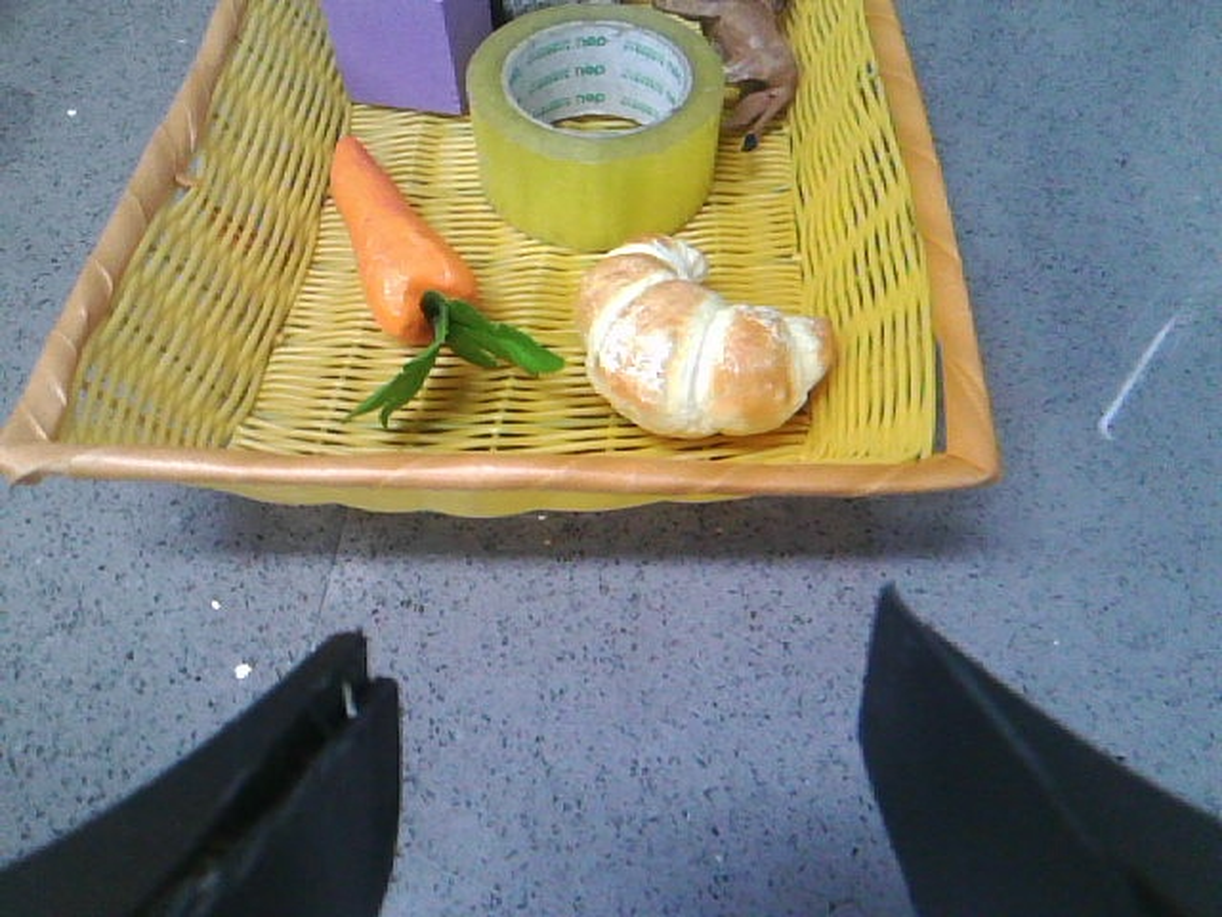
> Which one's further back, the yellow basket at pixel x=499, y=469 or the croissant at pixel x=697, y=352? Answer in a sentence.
The croissant lies farther out.
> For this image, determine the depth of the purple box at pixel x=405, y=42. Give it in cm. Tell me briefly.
Depth: 43.3 cm.
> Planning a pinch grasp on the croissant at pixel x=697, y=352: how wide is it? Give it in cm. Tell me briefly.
Somewhere near 5.2 cm.
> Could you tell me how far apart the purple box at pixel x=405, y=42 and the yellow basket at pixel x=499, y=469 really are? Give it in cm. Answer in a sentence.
My estimate is 26.0 cm.
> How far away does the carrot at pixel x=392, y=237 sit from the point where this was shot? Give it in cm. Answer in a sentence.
It's 35.9 cm away.
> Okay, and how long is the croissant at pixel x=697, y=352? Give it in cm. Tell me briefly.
Maybe 8.9 cm.
